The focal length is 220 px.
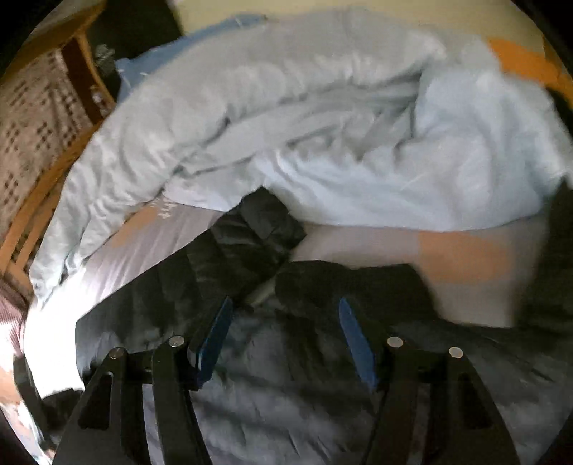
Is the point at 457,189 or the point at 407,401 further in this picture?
the point at 457,189

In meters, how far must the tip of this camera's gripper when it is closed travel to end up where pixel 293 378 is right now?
0.084

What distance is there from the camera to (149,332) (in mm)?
203

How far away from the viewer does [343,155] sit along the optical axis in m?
0.266

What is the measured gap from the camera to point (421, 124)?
0.268 meters

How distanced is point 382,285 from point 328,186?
13.9 cm

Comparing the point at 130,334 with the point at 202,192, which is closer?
the point at 130,334

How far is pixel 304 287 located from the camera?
0.671ft

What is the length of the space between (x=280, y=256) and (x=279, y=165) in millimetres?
145

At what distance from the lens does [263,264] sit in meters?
0.239

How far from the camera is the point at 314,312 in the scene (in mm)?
188

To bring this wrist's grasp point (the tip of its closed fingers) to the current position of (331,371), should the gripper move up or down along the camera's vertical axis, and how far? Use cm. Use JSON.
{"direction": "down", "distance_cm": 6.8}

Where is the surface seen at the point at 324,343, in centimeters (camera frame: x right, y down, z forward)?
(3.2, 8.5, 16.9)

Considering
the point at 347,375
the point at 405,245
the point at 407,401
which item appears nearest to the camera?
the point at 407,401

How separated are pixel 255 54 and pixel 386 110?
0.930 ft

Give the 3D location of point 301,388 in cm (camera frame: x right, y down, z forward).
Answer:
(1.3, 12.1, 15.2)

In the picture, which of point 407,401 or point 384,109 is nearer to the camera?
point 407,401

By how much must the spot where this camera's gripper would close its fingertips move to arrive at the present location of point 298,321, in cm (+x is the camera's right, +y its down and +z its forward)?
(1.0, 3.5, 5.9)

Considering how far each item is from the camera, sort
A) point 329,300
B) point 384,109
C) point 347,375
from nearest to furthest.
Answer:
point 347,375 < point 329,300 < point 384,109

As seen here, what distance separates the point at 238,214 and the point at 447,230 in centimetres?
27.0

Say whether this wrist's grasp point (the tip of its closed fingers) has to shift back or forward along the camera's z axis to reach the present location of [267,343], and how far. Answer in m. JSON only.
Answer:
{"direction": "forward", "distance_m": 0.055}

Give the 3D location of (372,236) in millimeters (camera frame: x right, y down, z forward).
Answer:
(103, -6, 250)

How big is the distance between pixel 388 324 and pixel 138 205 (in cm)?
53.7

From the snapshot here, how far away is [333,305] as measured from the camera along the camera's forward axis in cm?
18.7

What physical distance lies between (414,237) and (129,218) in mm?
574

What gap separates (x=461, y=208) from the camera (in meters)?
0.206

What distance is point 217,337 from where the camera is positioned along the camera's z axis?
0.085 meters
